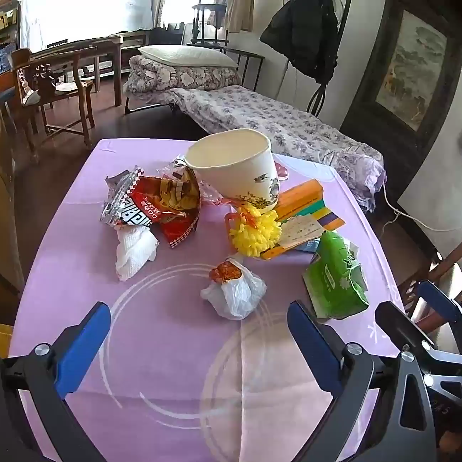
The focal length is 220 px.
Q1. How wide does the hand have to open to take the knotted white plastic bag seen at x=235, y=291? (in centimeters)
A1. My estimate is 5.1 cm.

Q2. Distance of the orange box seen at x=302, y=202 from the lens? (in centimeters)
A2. That's 22.0 cm.

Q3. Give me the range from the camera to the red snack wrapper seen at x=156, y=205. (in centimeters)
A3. Somewhere near 19.7 cm.

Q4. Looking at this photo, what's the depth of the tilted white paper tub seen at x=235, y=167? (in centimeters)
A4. The tilted white paper tub seen at x=235, y=167 sits about 16.1 cm away.

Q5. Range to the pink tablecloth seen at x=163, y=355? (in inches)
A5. 6.2 in or so.

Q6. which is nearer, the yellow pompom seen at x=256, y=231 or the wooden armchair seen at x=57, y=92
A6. The closer one is the yellow pompom.

